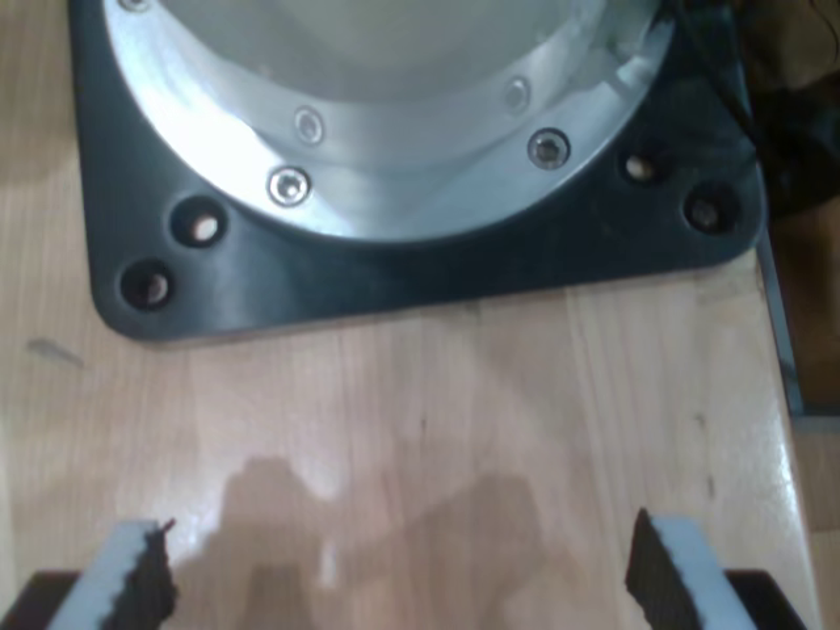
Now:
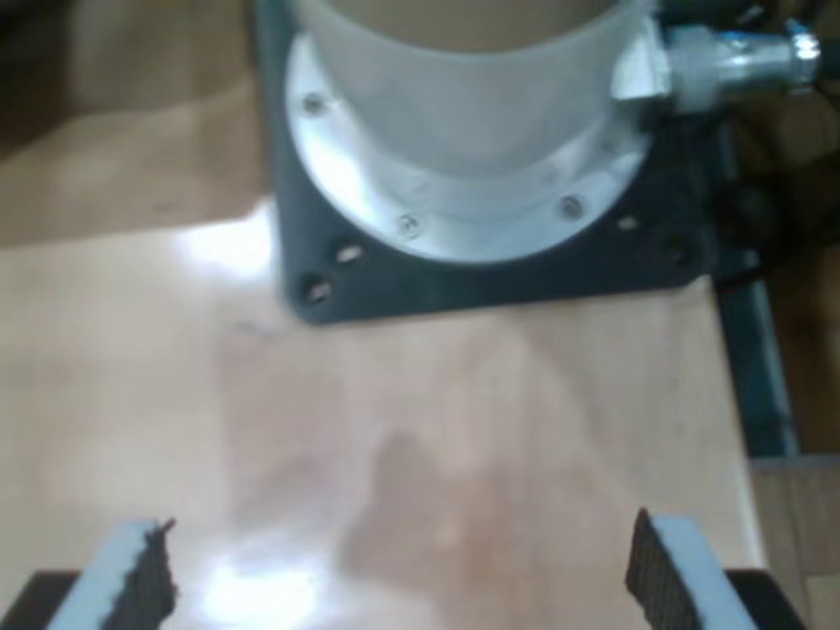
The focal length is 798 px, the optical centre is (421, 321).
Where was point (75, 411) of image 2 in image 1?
out of view
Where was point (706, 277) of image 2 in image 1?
[754, 251]
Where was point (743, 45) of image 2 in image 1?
out of view
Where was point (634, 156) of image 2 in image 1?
[646, 60]
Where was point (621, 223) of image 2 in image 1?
[624, 169]
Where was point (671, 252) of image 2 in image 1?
[701, 212]
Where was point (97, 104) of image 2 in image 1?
out of view
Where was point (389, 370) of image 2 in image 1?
[270, 410]
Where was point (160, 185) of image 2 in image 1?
out of view
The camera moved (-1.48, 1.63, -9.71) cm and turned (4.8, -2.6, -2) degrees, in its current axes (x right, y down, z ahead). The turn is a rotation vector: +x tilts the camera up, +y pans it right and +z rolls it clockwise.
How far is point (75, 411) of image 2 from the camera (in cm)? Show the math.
Same point in image 1: out of view, so can't triangulate
Estimated depth ≈ 27.5 cm
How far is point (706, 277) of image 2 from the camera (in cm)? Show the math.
Same point in image 1: (754, 251)
Lens distortion: small
With the camera's turn undone = (754, 251) rotated by (-4.8, 2.6, 2) degrees = (797, 330)
Shift in x = 797 - 706 = 91 px
Pixels from centre = 797 - 421 = 376 px
Depth = (focal length × move right - pixels from centre × move ahead) / shift = (798 × (-1.48) - 376 × (-9.71)) / 91 = (-1181.04 - (-3650.96)) / 91 = 2469.92 / 91 = 27.1 cm
